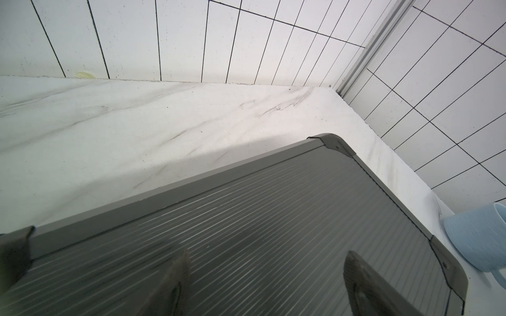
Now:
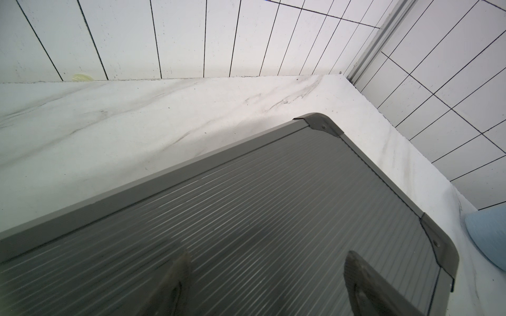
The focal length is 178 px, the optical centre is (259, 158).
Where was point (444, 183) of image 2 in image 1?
[426, 189]
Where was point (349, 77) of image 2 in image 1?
[338, 91]
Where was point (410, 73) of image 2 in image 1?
[393, 88]
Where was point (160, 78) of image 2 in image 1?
[159, 80]
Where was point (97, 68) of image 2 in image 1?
[100, 68]
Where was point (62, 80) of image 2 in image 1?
[65, 77]
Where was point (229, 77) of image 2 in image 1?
[226, 83]
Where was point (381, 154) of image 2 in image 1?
[366, 160]
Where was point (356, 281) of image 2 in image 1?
on the gripper
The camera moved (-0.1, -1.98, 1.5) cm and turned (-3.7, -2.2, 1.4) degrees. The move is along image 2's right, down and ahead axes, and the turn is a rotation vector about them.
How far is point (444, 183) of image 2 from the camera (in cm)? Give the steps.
Same point in image 1: (426, 189)
Lens distortion: small
With the camera's turn undone = (426, 189) rotated by (3.7, 2.2, -1.4) degrees = (438, 174)
Shift in y = 174 - 183 = -9 px, too small to triangulate
Depth by eye ≈ 40.6 cm
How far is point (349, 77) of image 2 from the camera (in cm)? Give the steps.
Same point in image 1: (338, 91)
Lens distortion: small, but non-square pixels can throw off triangulation
Depth by eye ≈ 60.6 cm
